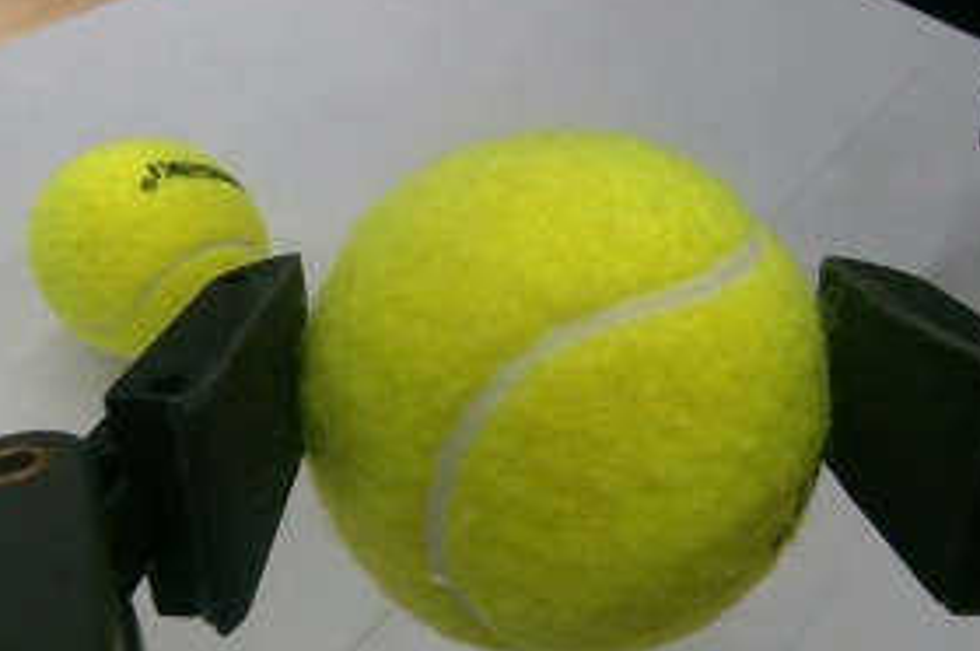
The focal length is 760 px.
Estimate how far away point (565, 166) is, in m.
0.088
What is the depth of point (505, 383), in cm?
7.9
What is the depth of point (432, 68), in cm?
35.3
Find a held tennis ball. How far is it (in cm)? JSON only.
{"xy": [565, 390], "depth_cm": 7.9}
